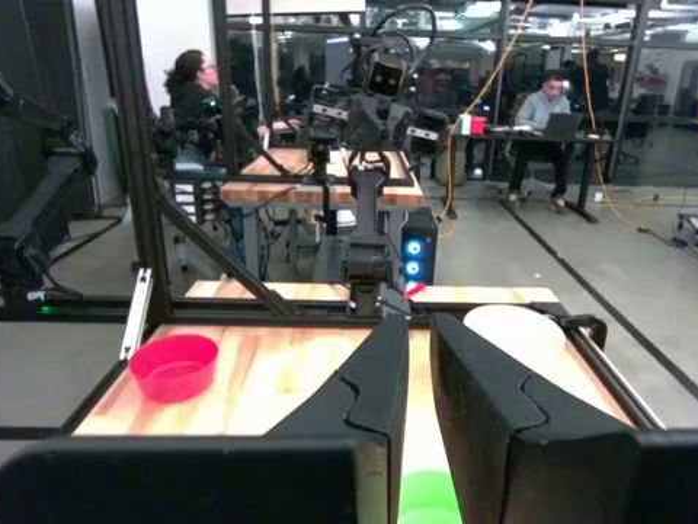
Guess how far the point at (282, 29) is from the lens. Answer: 157.2 inches
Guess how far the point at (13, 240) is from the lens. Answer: 32.0 inches
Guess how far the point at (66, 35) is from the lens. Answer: 140.8 inches
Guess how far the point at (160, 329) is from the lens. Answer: 33.4 inches
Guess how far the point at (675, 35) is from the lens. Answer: 155.3 inches
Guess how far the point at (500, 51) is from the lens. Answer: 168.3 inches
